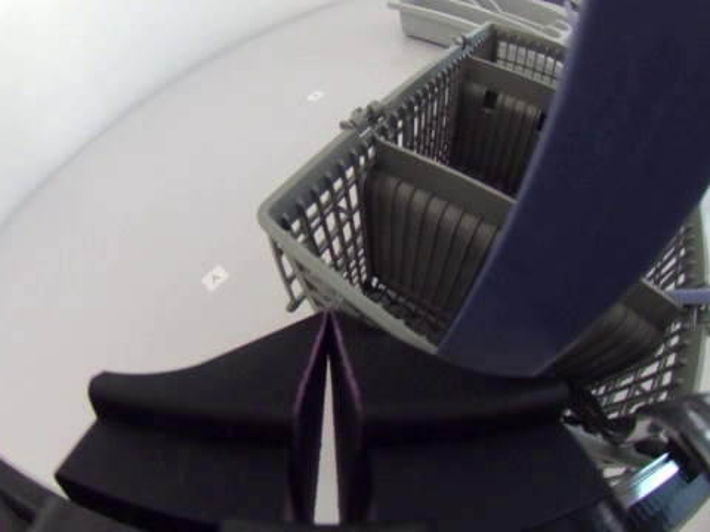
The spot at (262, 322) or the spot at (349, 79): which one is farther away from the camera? In this photo, of the spot at (262, 322) and the spot at (349, 79), the more distant one is the spot at (349, 79).
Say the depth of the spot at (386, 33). The z-distance from the camera to the spot at (386, 33) is 0.427m.
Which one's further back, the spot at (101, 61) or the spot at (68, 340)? Comparing the spot at (68, 340) and the spot at (101, 61), the more distant object is the spot at (101, 61).
